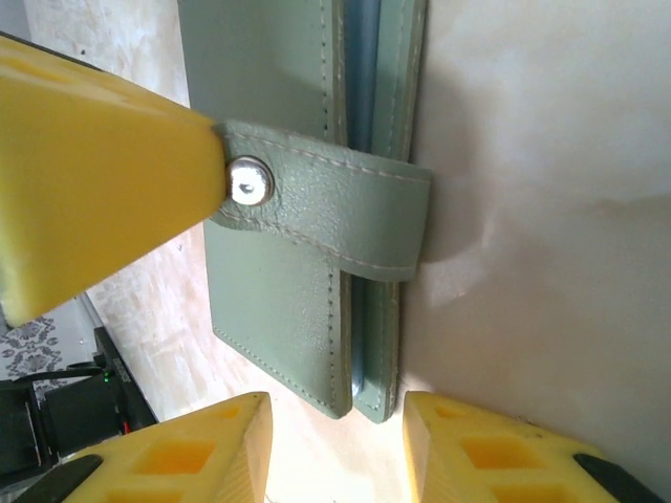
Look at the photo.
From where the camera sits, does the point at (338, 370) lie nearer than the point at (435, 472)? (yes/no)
No
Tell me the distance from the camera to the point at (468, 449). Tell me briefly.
6.9 cm, roughly.
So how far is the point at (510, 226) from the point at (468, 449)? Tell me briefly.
Around 3.9 cm.
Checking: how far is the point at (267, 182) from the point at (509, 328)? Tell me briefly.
I get 5.1 cm.
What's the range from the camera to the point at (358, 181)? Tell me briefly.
6.8 cm from the camera.
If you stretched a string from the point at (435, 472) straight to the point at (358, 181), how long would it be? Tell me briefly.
Estimated: 5.0 cm.
